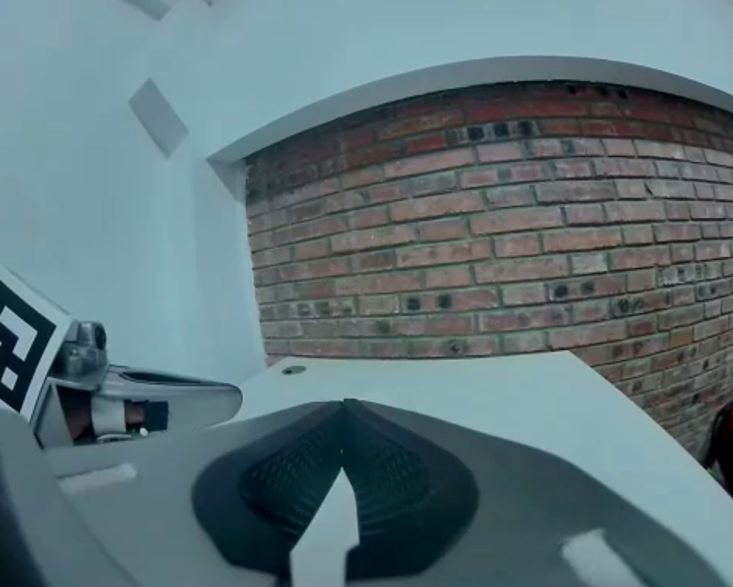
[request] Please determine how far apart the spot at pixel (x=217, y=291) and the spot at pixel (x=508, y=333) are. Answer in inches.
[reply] I get 31.4 in.
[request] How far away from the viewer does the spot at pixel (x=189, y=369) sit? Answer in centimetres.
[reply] The camera is 57.0 cm from the spot at pixel (x=189, y=369).
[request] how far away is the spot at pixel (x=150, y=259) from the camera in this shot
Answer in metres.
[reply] I'd say 0.533 m.
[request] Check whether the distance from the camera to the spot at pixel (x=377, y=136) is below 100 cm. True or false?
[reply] True.
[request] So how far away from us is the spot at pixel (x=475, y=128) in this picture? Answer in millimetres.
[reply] Estimated at 503 mm.
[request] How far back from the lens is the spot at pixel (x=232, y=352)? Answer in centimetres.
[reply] Depth: 64.2 cm.
